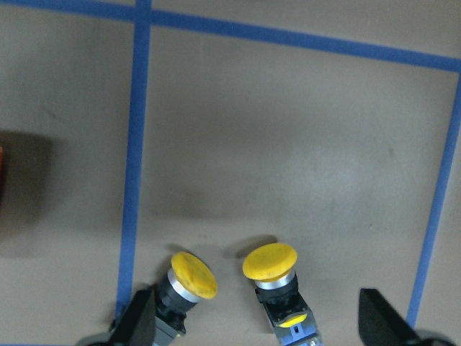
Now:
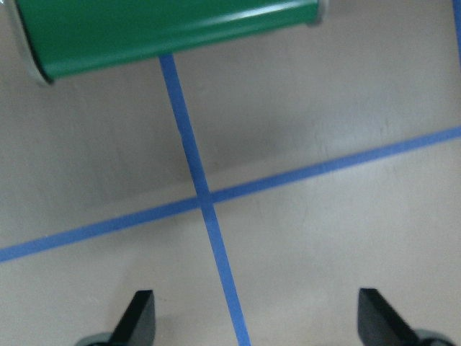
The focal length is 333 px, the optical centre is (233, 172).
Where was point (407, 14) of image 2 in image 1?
out of view
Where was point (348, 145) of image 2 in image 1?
[326, 25]
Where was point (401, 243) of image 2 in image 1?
[347, 163]
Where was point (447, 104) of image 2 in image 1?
[446, 27]
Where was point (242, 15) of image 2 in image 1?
out of view
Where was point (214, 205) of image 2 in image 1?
[151, 26]
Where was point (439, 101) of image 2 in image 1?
[439, 19]
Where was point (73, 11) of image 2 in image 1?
out of view
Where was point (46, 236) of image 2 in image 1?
out of view
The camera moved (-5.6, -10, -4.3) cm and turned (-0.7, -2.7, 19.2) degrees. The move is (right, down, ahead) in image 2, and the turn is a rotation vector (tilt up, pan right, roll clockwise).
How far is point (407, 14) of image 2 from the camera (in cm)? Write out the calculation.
Match in image 1: out of view, so can't triangulate
Estimated depth: about 26.4 cm
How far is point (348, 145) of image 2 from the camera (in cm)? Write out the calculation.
Match in image 1: (326, 25)
Lens distortion: small
Corrected for the turn = (326, 25) rotated by (0.7, 2.7, -19.2) degrees = (288, -7)
Parallax in y = -7 - 145 = -152 px
Pixels from centre = -7 - 172 = -179 px
Depth = (focal length * move down - pixels from centre * move ahead) / parallax = (333 * (-10) - (-179) * (-4.3)) / (-152) = (-3330 - 769.7) / (-152) = -4099.7 / (-152) = 27.0 cm
